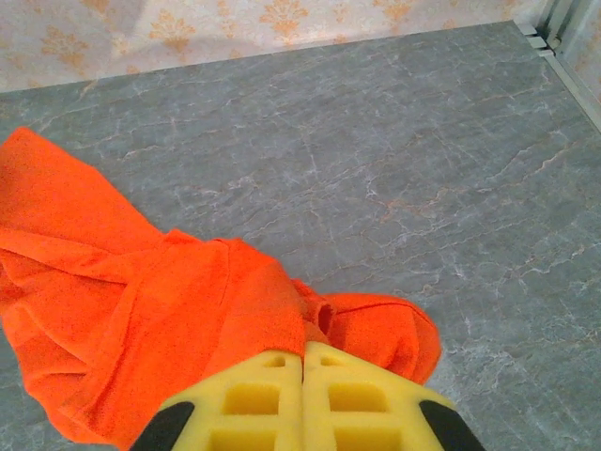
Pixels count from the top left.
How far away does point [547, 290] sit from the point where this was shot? About 27.0 cm
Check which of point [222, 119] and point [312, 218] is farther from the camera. Point [222, 119]
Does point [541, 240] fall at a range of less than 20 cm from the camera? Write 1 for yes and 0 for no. 0
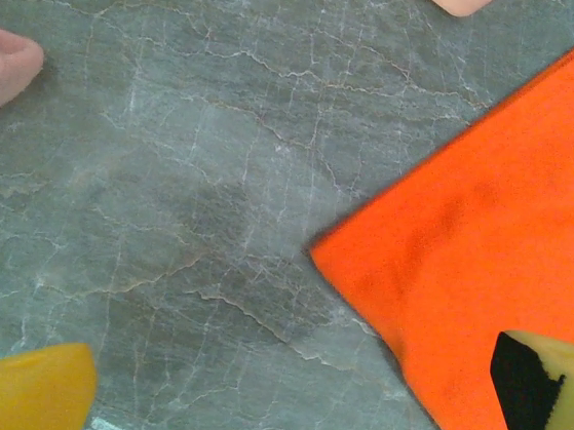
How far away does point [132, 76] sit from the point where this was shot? About 15.6 cm
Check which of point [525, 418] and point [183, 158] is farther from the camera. Point [183, 158]
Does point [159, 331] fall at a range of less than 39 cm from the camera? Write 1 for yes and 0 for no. 1
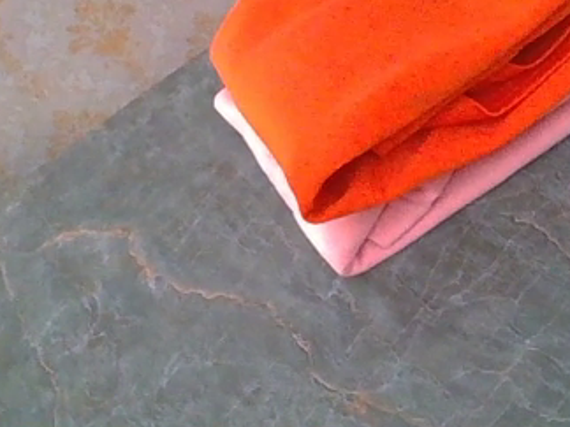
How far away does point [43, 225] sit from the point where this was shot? About 46.6 cm
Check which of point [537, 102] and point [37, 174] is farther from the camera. Point [37, 174]
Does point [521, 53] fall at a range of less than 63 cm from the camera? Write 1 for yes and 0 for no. 1
